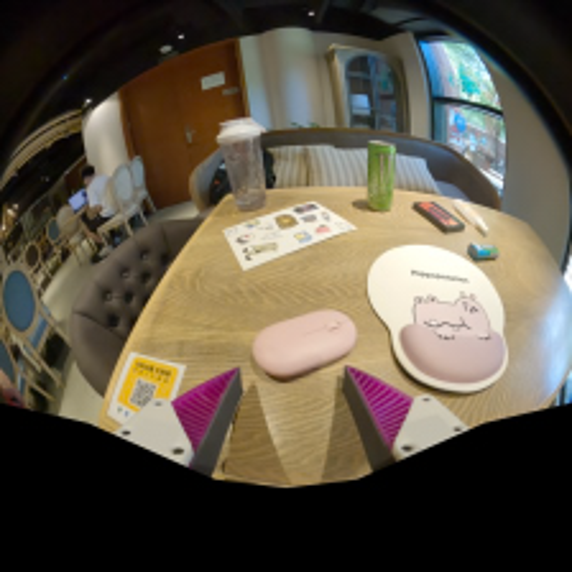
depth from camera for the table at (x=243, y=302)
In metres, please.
0.286
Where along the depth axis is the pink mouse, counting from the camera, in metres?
0.214
